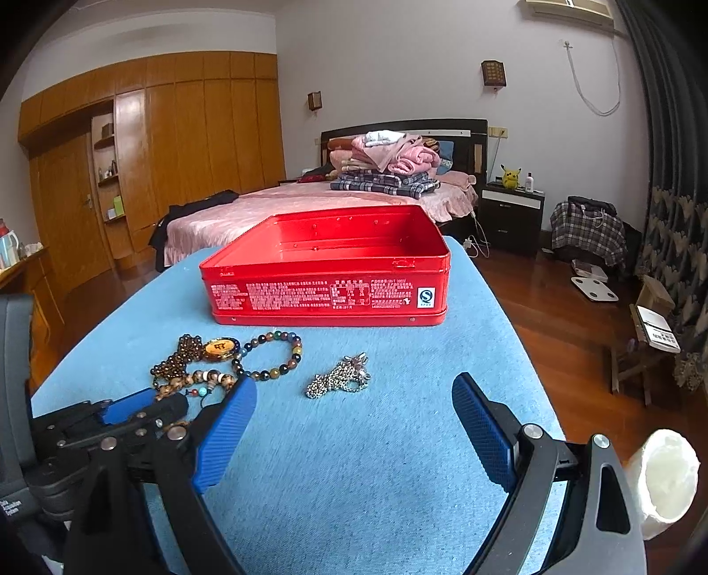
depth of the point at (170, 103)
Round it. 1.94 metres
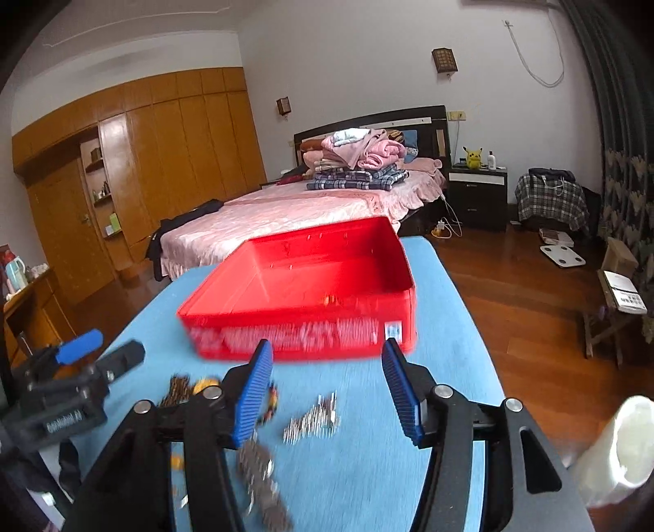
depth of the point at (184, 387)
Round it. 0.22 metres
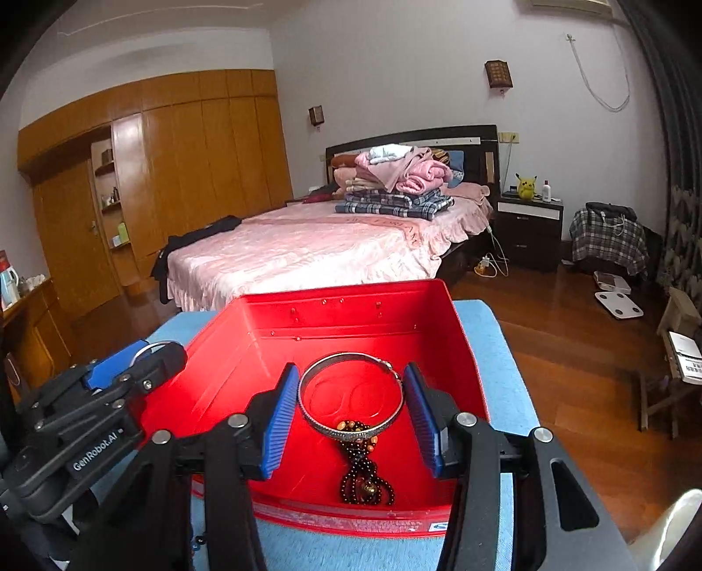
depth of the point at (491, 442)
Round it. 0.06 metres
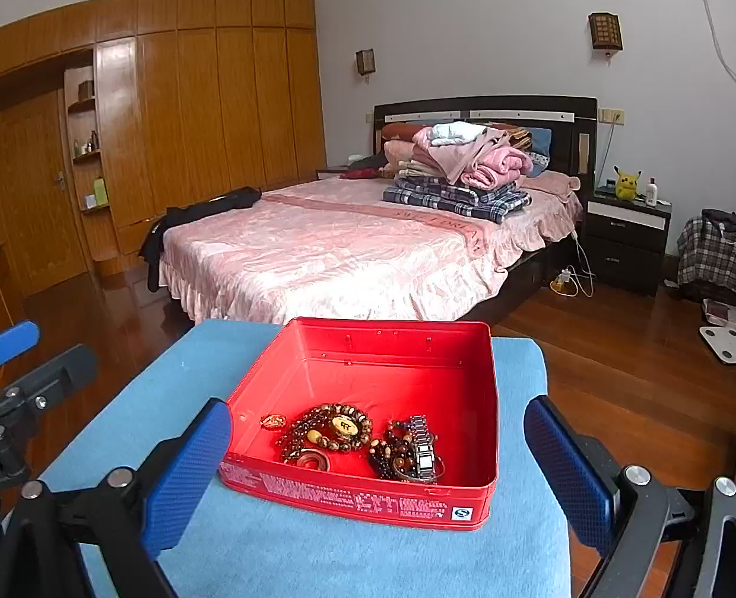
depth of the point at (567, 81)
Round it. 1.75 metres
